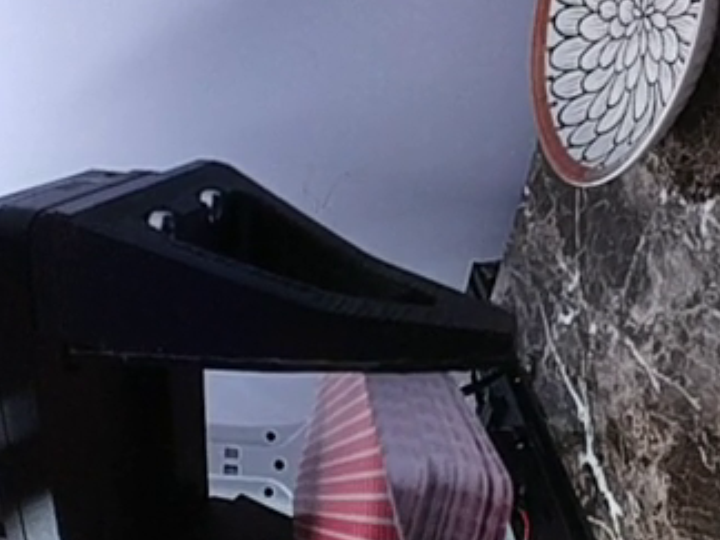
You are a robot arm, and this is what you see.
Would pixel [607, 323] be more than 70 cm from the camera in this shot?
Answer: no
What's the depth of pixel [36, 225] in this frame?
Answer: 11.1 cm
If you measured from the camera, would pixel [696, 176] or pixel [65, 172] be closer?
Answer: pixel [696, 176]
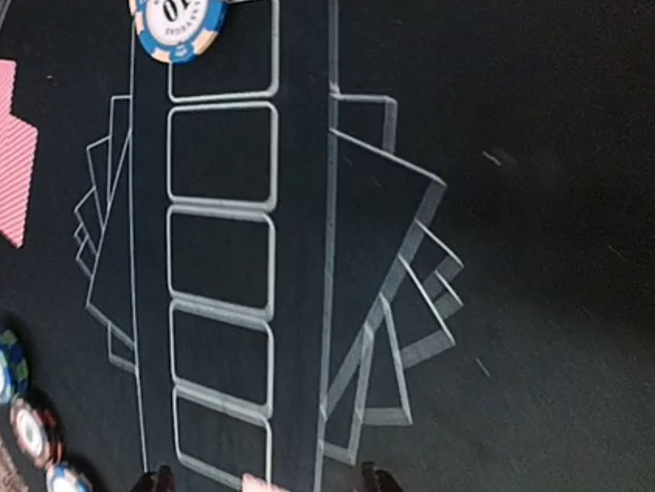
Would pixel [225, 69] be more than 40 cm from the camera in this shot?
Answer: no
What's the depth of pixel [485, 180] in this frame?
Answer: 13.2 cm
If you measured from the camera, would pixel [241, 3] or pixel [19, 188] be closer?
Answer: pixel [241, 3]
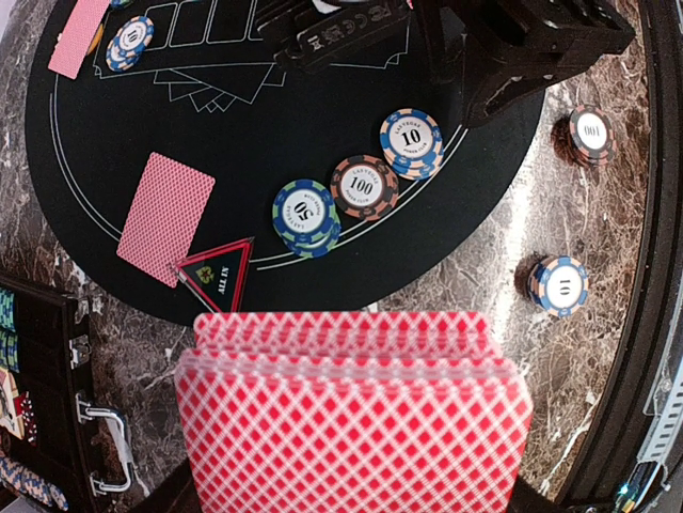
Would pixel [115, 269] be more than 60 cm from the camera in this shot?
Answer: no
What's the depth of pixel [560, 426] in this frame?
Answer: 23.7 cm
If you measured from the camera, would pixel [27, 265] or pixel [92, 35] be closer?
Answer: pixel [92, 35]
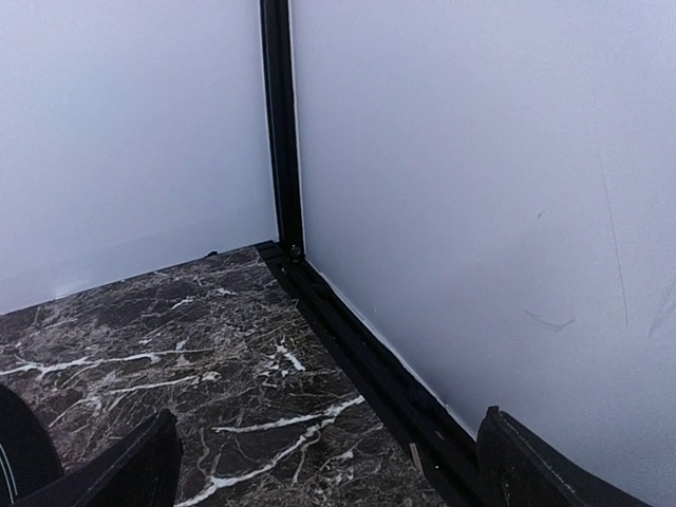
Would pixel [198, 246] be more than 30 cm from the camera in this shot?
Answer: yes
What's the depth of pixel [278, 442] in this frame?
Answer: 23.2 cm
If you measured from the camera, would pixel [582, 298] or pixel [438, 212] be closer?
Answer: pixel [582, 298]
